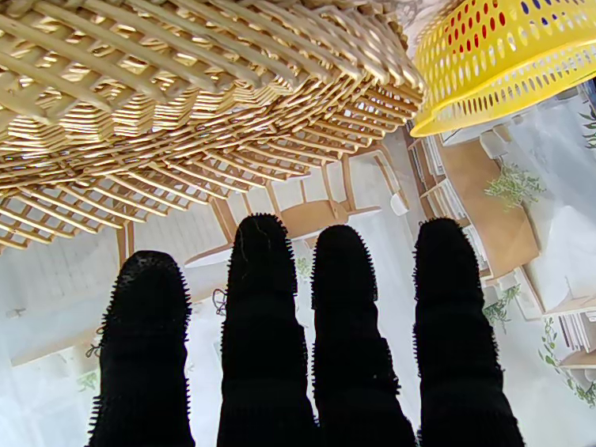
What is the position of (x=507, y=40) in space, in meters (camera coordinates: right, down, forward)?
(0.125, -0.110, 0.242)

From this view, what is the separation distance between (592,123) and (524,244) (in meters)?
0.440

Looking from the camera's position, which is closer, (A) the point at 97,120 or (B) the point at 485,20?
(B) the point at 485,20

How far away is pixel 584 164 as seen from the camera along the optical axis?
41.67 inches

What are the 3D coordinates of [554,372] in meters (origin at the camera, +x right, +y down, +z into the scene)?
(0.605, 0.353, 0.939)

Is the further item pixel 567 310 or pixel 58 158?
pixel 567 310

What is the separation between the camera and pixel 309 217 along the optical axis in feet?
2.663

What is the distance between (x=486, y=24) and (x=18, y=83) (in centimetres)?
24.5

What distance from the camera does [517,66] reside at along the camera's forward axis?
0.773 ft

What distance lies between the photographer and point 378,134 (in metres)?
0.302

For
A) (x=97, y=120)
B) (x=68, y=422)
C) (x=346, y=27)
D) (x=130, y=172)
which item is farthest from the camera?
(x=68, y=422)

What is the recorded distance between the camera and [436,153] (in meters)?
1.023

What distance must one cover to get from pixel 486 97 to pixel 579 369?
90.4 centimetres

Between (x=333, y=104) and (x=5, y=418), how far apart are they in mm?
543

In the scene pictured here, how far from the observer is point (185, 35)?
0.481 ft

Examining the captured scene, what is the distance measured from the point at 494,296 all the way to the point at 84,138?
90.7cm

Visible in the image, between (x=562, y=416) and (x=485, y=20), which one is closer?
(x=485, y=20)

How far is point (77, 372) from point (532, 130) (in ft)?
3.573

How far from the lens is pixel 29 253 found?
2.033ft

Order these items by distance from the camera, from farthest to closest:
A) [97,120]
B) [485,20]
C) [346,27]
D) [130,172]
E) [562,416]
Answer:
1. [562,416]
2. [130,172]
3. [97,120]
4. [485,20]
5. [346,27]

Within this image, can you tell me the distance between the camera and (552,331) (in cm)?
96.7

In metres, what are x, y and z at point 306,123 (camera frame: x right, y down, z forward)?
(0.008, -0.077, 0.337)

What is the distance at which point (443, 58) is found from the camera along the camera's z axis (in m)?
0.283
